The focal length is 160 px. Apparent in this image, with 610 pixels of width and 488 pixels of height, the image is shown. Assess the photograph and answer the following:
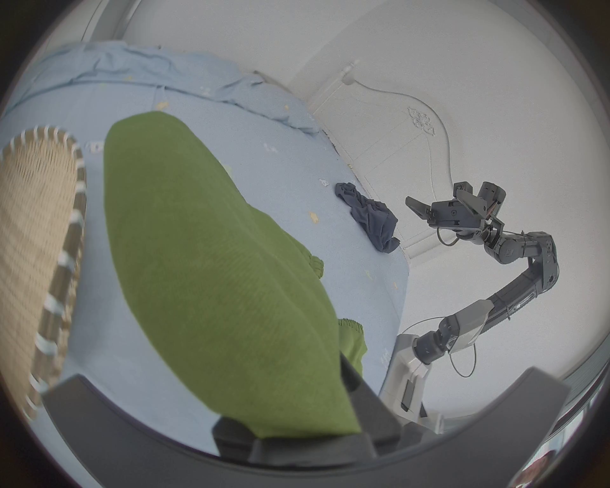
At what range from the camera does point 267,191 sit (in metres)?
0.33

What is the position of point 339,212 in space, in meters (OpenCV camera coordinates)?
(0.117, -0.107, 0.539)

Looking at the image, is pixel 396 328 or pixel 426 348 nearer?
pixel 426 348

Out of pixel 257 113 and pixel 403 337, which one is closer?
pixel 403 337

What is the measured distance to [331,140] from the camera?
1070mm

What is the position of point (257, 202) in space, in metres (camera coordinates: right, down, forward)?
(-0.089, -0.079, 0.298)

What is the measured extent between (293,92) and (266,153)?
1.47m

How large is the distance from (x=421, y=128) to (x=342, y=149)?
53.7 centimetres

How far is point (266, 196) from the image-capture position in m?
0.33

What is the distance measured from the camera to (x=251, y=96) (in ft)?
1.48

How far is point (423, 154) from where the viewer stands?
74.9 centimetres

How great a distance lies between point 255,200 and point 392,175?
0.93 metres

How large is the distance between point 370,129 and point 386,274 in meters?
0.93

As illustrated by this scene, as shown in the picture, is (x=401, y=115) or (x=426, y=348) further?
(x=401, y=115)

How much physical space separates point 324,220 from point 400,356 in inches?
16.83

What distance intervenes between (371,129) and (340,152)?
0.26 metres

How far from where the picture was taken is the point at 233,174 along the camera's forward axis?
0.944ft

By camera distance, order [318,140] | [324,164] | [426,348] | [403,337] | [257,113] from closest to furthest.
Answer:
[426,348]
[403,337]
[257,113]
[324,164]
[318,140]

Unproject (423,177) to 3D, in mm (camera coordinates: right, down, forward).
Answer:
(688, -385, 784)

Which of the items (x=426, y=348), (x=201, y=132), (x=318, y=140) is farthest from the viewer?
(x=318, y=140)

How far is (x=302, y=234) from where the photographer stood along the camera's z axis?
1.131ft

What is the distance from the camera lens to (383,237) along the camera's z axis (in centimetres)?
59.4

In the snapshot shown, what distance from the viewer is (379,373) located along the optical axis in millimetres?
296
